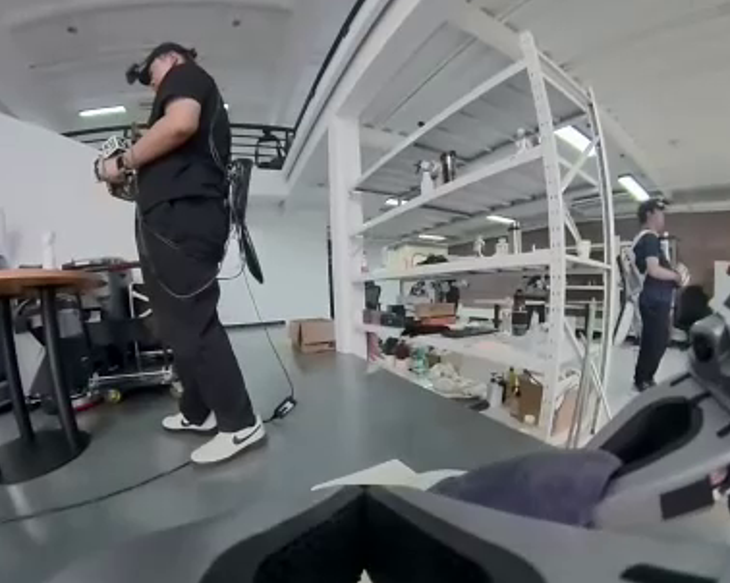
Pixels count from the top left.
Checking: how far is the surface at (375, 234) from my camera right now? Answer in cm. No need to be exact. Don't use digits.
Two hundred seventy-one centimetres
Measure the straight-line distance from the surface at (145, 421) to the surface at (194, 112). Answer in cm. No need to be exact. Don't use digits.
One hundred forty-one centimetres
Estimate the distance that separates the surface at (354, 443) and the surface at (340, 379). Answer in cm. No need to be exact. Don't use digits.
Eighty-nine centimetres
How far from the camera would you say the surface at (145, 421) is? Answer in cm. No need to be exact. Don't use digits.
One hundred seventeen centimetres
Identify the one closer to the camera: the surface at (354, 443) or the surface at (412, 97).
The surface at (354, 443)
